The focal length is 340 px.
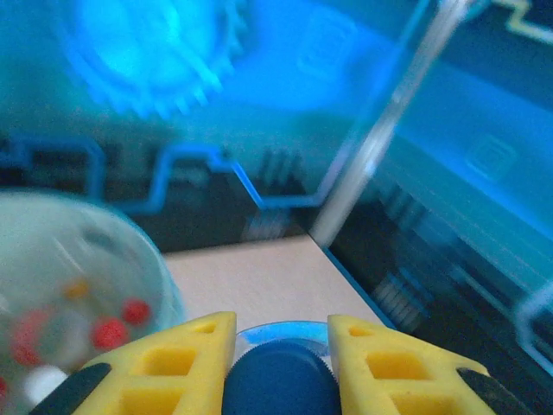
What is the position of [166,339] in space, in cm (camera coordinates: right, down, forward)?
(-2.4, 2.9, 7.3)

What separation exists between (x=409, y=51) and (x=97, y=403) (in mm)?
902

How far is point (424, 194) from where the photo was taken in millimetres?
818

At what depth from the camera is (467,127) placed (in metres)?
0.731

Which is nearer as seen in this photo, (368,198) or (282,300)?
(282,300)

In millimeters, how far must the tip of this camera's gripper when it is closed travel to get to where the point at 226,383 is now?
24

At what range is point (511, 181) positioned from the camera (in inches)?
26.45

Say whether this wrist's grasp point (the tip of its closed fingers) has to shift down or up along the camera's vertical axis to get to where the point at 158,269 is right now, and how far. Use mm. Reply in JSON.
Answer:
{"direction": "down", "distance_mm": 34}

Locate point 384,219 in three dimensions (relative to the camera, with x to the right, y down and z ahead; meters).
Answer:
(0.294, 0.033, 0.911)

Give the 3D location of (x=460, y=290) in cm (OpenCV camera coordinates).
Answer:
(42.1, 18.9, 76.1)

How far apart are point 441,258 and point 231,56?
0.642m

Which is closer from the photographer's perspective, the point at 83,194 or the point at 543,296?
the point at 83,194

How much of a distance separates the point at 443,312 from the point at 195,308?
575 mm

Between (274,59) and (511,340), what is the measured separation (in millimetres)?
736

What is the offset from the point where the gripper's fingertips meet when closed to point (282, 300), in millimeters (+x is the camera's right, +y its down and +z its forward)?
(15, 191, 720)

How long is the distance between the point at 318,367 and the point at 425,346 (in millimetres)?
23

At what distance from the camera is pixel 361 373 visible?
0.199ft

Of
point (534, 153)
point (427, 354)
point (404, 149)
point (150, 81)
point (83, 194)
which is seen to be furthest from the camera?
point (404, 149)

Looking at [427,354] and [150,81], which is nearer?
[427,354]

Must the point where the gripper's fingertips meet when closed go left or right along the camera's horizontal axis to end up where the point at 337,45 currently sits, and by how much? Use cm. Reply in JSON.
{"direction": "right", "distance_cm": 12.0}

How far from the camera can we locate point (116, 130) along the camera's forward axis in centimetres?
54.5

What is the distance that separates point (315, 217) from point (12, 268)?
76.9 centimetres

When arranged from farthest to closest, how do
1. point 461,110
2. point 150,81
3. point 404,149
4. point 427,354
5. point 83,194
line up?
point 404,149, point 461,110, point 83,194, point 150,81, point 427,354

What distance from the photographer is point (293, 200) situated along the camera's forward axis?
91.4cm

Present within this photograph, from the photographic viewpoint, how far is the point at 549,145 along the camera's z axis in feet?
2.036

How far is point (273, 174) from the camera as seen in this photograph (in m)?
0.810

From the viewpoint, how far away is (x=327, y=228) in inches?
41.43
